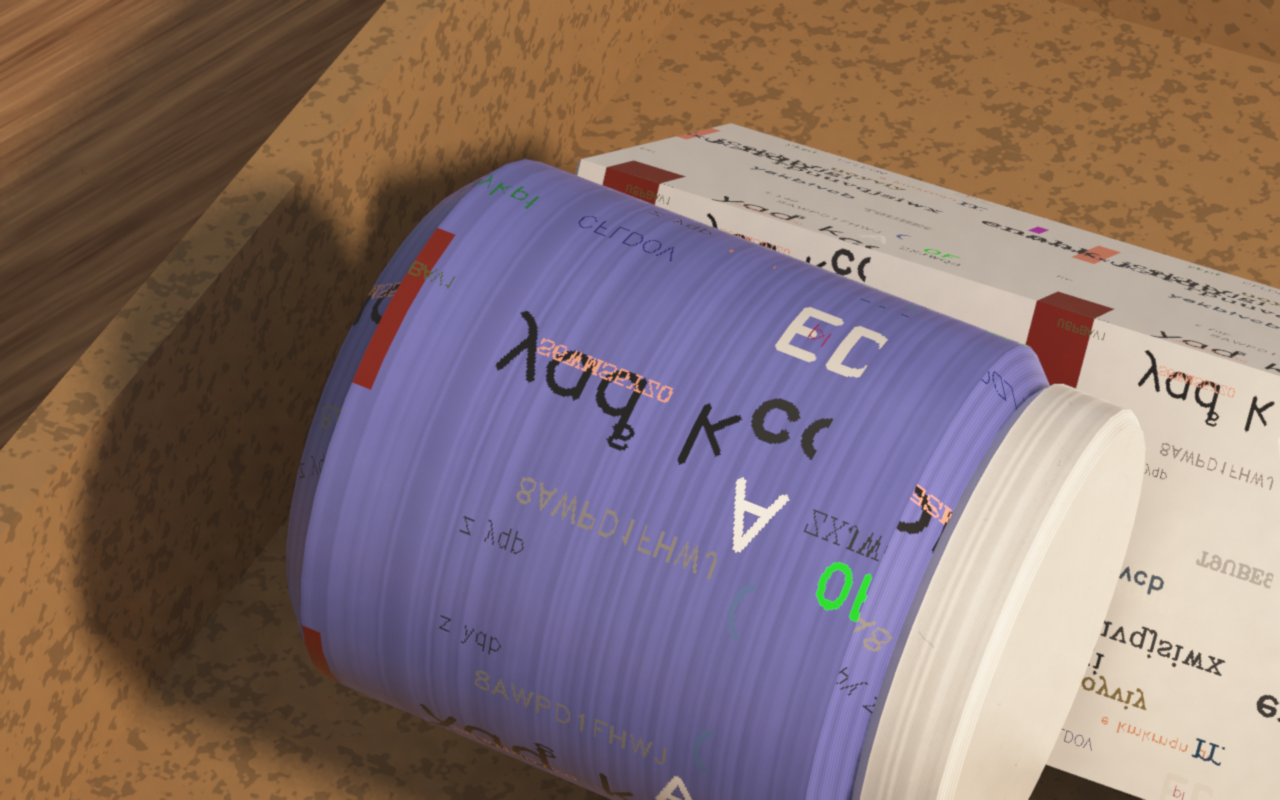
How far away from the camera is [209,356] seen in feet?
2.24

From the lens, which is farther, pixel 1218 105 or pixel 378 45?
pixel 1218 105

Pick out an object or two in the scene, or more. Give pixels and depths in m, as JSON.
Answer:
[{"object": "jar", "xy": [701, 511], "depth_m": 0.561}]

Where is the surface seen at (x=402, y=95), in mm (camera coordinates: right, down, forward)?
(-44, -57, 724)

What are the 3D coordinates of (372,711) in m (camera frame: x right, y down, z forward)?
(-0.048, 0.056, 0.699)

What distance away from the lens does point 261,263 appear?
690mm

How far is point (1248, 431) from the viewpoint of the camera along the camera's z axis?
2.025 feet

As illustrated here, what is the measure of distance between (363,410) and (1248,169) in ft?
0.93

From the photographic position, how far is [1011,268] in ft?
2.12

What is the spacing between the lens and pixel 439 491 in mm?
572

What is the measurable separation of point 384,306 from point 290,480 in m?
0.15

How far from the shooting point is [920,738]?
556 millimetres

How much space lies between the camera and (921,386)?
0.57 metres

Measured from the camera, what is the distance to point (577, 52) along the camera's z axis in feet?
2.61

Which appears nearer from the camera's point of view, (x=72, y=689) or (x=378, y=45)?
(x=72, y=689)

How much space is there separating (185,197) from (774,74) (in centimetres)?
12.7

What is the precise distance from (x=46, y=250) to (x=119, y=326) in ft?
0.43

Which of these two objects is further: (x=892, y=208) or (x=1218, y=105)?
(x=1218, y=105)
